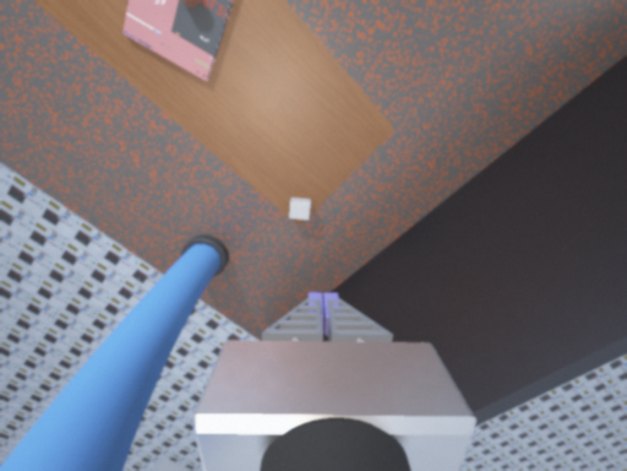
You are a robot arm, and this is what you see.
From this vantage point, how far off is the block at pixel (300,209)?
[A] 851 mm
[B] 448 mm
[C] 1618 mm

[B] 448 mm

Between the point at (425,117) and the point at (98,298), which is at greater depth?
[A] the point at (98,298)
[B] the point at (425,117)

[A] the point at (98,298)

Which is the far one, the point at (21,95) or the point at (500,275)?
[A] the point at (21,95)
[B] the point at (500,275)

[A] the point at (21,95)

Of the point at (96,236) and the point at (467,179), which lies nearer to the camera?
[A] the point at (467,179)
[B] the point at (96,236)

[A] the point at (467,179)

